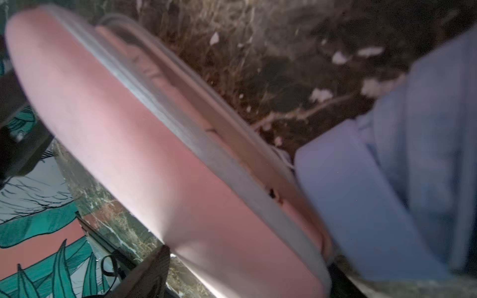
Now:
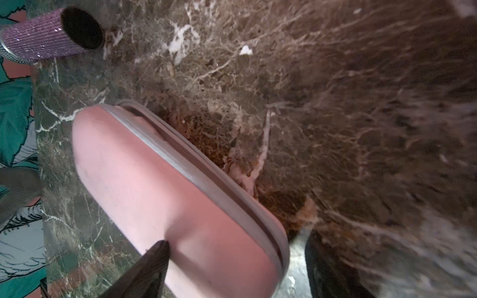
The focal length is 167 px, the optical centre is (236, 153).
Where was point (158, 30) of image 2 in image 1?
out of view
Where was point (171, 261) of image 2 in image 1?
moved
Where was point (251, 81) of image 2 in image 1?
out of view
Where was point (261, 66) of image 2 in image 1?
out of view
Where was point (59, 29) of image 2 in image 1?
out of view
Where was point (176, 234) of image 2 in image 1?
moved
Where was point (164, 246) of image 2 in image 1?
on the gripper
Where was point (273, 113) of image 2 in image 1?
out of view
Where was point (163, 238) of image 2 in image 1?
moved
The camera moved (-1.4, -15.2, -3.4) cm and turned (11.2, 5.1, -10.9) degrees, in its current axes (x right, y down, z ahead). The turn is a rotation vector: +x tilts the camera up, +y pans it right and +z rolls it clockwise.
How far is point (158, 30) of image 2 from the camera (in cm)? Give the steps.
In image 1: out of view, so can't triangulate
Estimated depth: about 14.7 cm
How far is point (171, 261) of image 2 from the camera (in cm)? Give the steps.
In image 1: it moved, so can't triangulate
Estimated depth: about 8.8 cm
